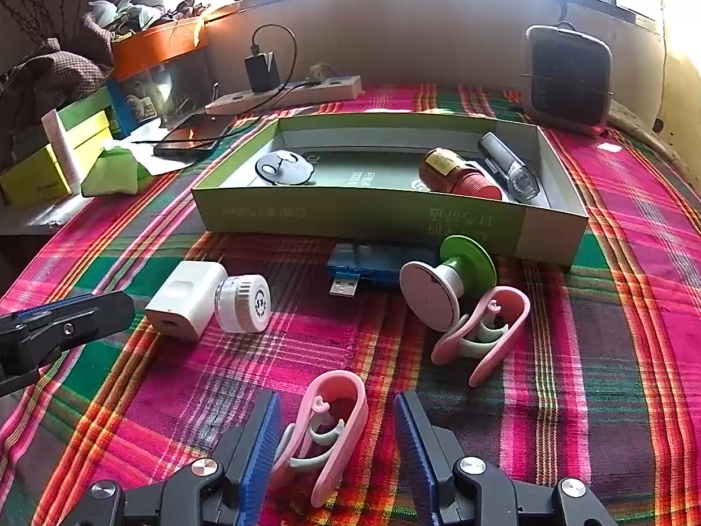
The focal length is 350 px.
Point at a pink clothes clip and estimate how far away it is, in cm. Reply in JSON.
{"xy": [331, 386], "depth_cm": 12.3}
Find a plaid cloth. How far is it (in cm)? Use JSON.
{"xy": [583, 399], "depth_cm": 11.5}
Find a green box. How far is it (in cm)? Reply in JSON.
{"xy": [363, 192], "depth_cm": 17.4}
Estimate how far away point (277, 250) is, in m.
0.207
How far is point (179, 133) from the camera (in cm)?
37.5
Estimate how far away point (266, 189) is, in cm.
19.0
